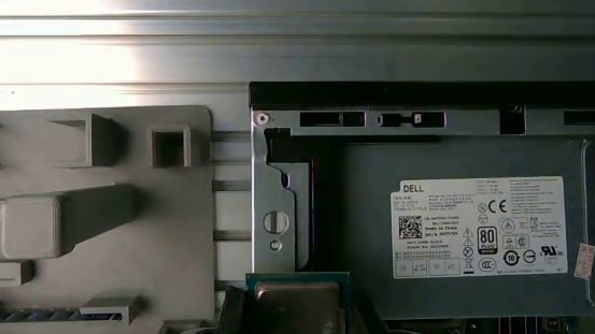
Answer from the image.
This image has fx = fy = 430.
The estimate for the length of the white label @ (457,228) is 7.7 cm.
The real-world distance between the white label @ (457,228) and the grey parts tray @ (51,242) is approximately 18.3 cm.
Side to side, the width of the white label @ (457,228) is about 4.2 cm.
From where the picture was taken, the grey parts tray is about 19.6 cm away.
